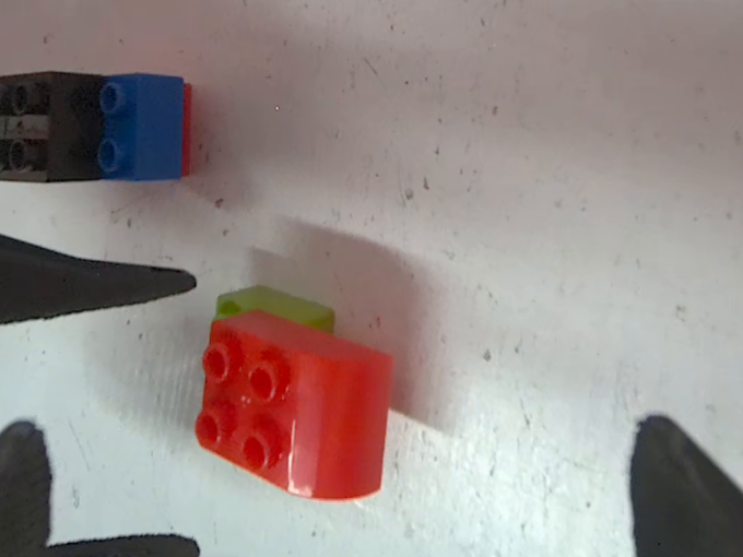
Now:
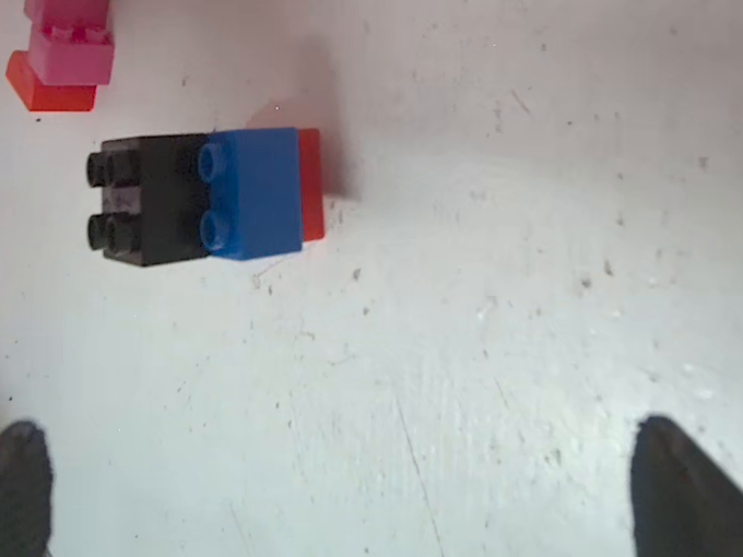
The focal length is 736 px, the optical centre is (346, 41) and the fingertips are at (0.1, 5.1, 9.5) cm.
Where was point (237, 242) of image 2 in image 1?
[130, 166]
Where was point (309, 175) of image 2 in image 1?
[187, 118]
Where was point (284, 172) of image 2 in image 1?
[171, 112]
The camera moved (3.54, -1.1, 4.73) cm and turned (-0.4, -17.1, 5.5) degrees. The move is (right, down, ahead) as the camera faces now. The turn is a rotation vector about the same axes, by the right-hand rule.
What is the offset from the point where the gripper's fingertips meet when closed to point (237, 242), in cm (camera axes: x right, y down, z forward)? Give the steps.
In image 1: (130, 166)
Lens distortion: small
With the camera's turn undone = (130, 166) rotated by (0.4, 17.1, -5.5) degrees = (367, 165)
Disparity in x = 367 - 237 = 130 px
Pixels from centre = 367 - 346 = 21 px
Depth = (focal length * move right - pixels from centre * move ahead) / disparity = (736 * 3.54 - 21 * 4.73) / 130 = (2605.44 - 99.33) / 130 = 2506.11 / 130 = 19.3 cm
Right of the camera ~ -2.9 cm
Down from the camera ~ 4.9 cm
Offset = (right, down, depth) - fingertips = (-2.9, 4.9, 19.3) - (0.1, 5.1, 9.5) = (-3.0, -0.2, 9.8) cm
If I closed now, would that point be between the fingertips? no
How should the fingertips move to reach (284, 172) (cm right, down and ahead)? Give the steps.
In image 1: (171, 112)
Lens distortion: small
With the camera's turn undone = (171, 112) rotated by (0.4, 17.1, -5.5) degrees = (401, 111)
Disparity in x = 401 - 284 = 117 px
Pixels from centre = 401 - 346 = 55 px
Depth = (focal length * move right - pixels from centre * move ahead) / disparity = (736 * 3.54 - 55 * 4.73) / 117 = (2605.44 - 260.15) / 117 = 2345.29 / 117 = 20.0 cm
Right of the camera ~ -1.7 cm
Down from the camera ~ 3.3 cm
Offset = (right, down, depth) - fingertips = (-1.7, 3.3, 20.0) - (0.1, 5.1, 9.5) = (-1.8, -1.8, 10.5) cm
If I closed now, would that point be between the fingertips? no
